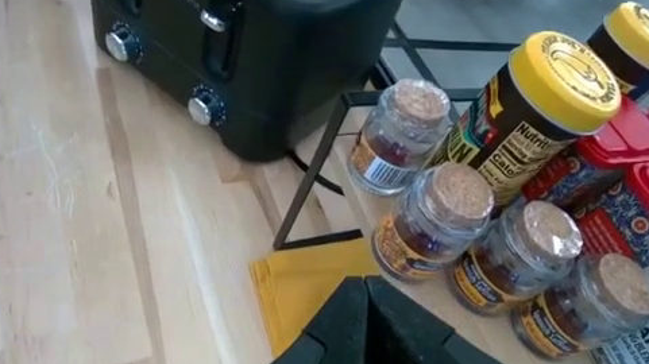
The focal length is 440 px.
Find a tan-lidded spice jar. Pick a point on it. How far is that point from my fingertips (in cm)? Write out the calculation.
Where the fingertips would meet: pixel (365, 297), depth ≈ 10.9 cm
Tan-lidded spice jar: pixel (437, 219), depth ≈ 19.3 cm
Ahead = object depth - fingertip depth = 19.3 - 10.9 = 8.4 cm
Right of the fingertips ≈ 4.0 cm
Down from the fingertips ≈ -2.0 cm
Distance = sqrt(ahead^2 + right^2 + down^2) = sqrt(8.4^2 + 4.0^2 + (-2.0)^2) = 9.5 cm
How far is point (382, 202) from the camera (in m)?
0.25
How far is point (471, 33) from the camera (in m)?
2.28
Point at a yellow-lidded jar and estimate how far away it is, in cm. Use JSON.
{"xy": [548, 101], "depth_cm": 17.6}
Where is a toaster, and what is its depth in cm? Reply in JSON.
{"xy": [254, 49], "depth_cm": 33.7}
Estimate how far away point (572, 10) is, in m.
2.86
